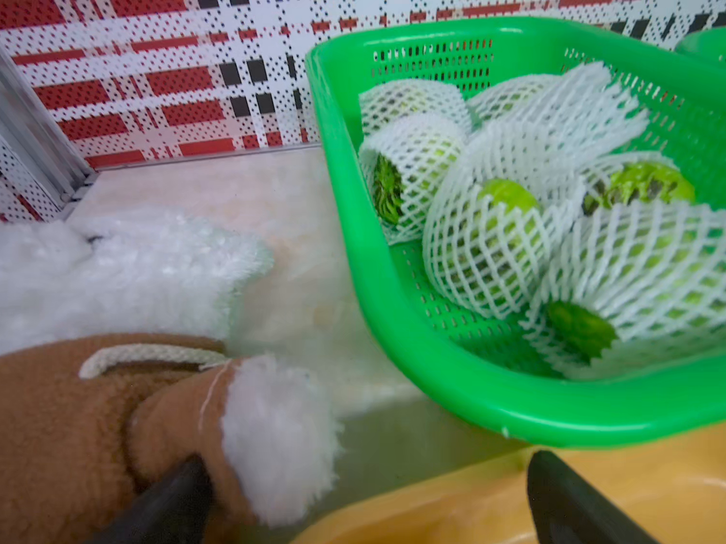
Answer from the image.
For a robot that picked up the yellow tray at (677, 501), which way would it carry it to reach the custard apples, left or right in the frame? Left.
Toward the yellow tray at (677, 501) in the image: is the custard apples moved up or down? Down.
With the yellow tray at (677, 501) as the reference, is the plush bear to its left or right in the image? Left.
